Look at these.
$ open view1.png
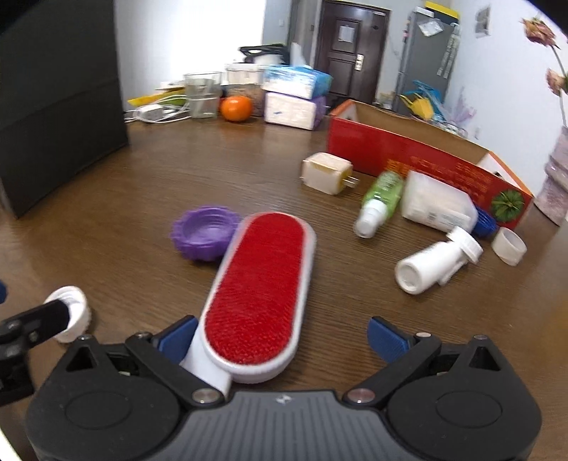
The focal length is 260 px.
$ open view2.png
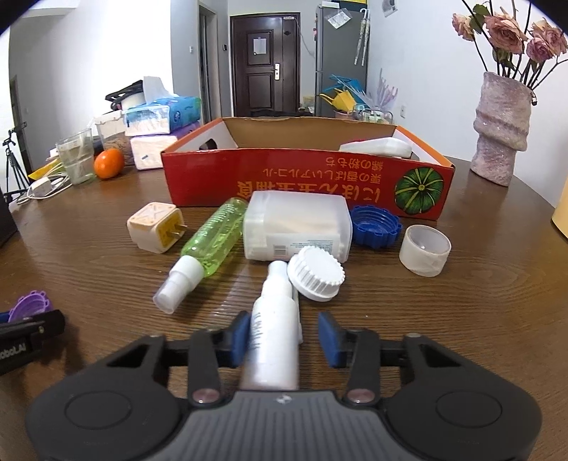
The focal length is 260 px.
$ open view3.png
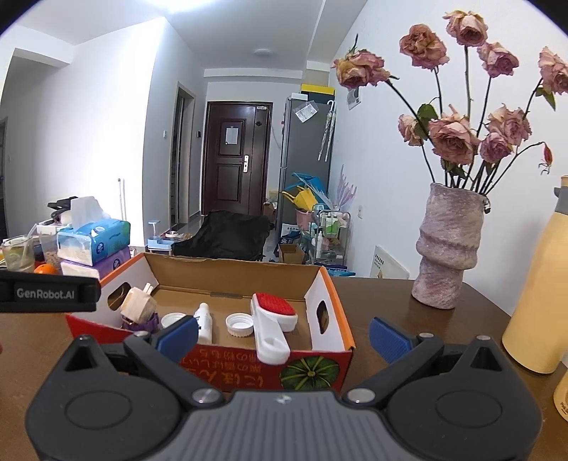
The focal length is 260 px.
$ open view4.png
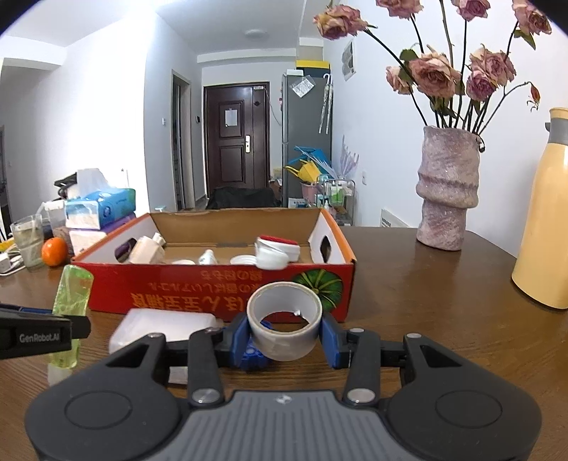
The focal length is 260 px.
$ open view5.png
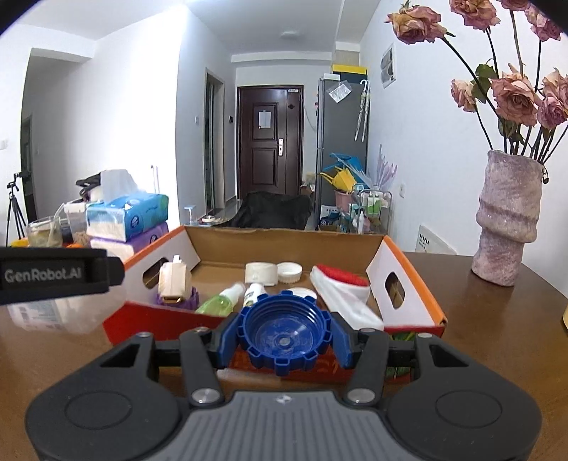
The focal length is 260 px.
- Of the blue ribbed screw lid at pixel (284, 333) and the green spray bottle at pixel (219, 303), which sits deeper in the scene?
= green spray bottle
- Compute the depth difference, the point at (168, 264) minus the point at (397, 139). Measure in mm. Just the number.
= -1409
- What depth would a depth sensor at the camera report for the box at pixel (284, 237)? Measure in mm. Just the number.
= 401
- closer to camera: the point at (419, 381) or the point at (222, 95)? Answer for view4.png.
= point at (419, 381)
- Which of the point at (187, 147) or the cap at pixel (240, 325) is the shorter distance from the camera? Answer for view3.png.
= cap at pixel (240, 325)
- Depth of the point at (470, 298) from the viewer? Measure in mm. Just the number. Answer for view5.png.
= 342
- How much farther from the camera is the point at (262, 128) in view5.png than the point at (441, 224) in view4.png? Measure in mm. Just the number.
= 3745
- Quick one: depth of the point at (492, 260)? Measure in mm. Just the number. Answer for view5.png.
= 375
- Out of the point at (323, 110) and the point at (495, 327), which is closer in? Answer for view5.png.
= point at (495, 327)
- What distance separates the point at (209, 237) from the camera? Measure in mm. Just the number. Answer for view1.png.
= 198
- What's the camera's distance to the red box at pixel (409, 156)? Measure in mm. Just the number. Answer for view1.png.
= 304
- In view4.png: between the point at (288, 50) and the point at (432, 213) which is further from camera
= point at (288, 50)
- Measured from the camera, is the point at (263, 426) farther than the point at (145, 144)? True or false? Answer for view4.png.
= False
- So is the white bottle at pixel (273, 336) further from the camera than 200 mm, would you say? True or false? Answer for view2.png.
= False
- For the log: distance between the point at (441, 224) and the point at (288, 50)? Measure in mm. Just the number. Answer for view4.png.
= 4517
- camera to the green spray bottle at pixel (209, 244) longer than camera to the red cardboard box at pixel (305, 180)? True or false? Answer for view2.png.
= False
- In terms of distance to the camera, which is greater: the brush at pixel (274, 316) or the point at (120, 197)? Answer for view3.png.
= point at (120, 197)
